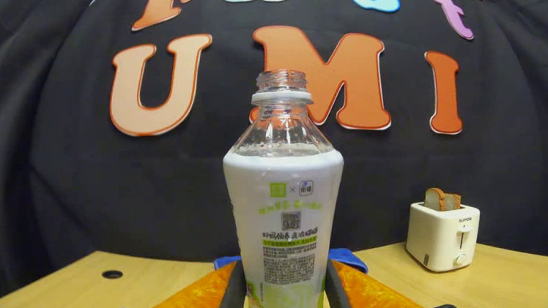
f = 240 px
depth check: the surface at [418, 245] vs the surface at [407, 23], which is farther
Reply in plain English. That would be the surface at [407, 23].
Which is closest to the camera between the surface at [240, 89] and the surface at [297, 102]? Reply in plain English. The surface at [297, 102] sits closer.
If you measured from the camera, how much farther would the surface at [226, 66] be than the surface at [412, 293], in meters? Reply in plain English. Roughly 0.237 m.
